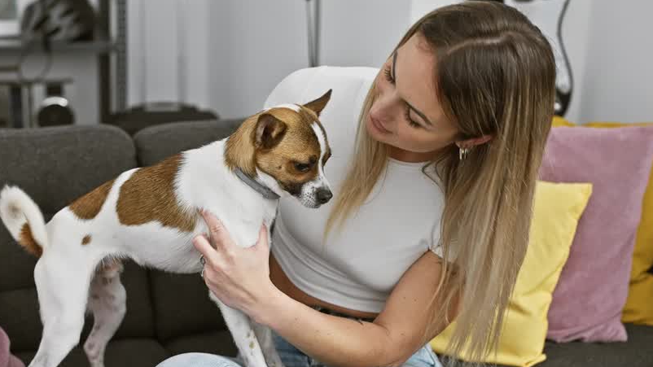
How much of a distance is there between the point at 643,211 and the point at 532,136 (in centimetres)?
89

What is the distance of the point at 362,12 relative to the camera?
3.10 metres

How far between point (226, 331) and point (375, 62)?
4.09 ft

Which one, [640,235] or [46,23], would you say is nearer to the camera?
[640,235]

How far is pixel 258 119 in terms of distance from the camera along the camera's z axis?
4.71 feet

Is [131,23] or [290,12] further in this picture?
[131,23]

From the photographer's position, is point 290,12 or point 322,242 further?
point 290,12

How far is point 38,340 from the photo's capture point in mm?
1917

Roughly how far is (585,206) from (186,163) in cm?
98

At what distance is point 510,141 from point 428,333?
0.35 m

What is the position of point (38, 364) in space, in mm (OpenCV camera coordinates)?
(-492, 309, 1536)

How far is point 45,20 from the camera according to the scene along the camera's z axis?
4043mm

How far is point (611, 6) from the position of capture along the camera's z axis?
9.30ft

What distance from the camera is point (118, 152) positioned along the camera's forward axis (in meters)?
2.02

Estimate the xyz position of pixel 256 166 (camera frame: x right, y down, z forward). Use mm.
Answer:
(-114, -28, 1482)

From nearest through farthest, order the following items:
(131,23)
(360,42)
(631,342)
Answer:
(631,342), (360,42), (131,23)

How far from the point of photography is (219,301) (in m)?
1.48

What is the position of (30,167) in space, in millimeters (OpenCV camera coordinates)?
(-629, -35, 1926)

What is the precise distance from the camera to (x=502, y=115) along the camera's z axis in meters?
1.43

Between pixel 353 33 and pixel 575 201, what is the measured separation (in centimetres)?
134

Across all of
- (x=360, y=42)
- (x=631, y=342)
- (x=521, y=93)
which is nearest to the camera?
(x=521, y=93)

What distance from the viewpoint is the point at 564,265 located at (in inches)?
82.4

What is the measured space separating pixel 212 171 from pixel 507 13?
1.76 feet
